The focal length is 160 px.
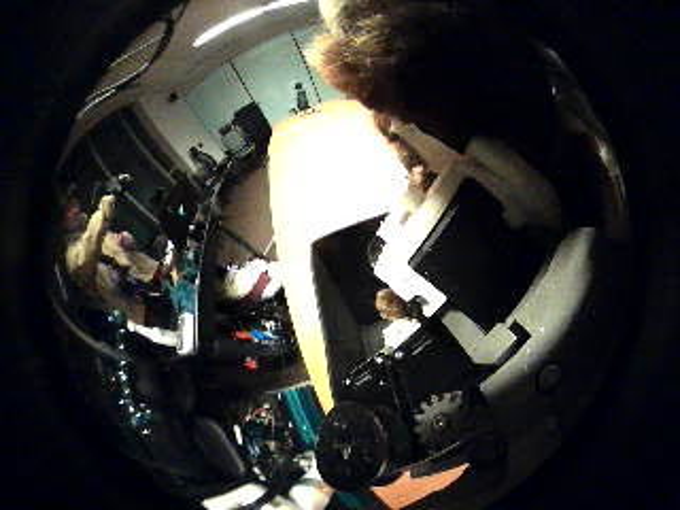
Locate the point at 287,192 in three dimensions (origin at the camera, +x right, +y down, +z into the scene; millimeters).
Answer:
(-268, -322, 817)

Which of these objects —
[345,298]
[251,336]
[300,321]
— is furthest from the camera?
[251,336]

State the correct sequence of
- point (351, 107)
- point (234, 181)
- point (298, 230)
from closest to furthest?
point (298, 230) < point (351, 107) < point (234, 181)

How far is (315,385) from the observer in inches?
13.95

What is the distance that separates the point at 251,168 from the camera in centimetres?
319.9

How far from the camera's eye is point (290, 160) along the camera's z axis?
40.53 inches

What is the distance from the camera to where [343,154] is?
860 mm

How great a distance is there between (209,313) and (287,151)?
1.240 m

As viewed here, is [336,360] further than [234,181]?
No

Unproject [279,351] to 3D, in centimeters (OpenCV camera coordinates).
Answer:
(-33.3, 57.7, 79.6)

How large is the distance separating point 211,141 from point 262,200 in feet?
9.685

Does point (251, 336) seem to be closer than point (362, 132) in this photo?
Yes

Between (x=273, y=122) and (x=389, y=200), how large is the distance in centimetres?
488.1

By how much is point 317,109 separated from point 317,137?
126.4 centimetres

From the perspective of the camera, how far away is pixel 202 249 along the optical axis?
0.634 m

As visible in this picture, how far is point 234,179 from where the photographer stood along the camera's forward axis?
3.264 m

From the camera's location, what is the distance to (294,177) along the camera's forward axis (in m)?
0.880

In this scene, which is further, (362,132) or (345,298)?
(362,132)

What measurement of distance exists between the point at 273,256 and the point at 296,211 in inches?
40.90

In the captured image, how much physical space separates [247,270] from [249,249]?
0.169 meters

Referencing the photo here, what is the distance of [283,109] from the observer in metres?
3.281

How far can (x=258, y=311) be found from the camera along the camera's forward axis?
103.0 centimetres

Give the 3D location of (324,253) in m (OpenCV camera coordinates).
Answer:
(-0.021, 0.004, 0.248)
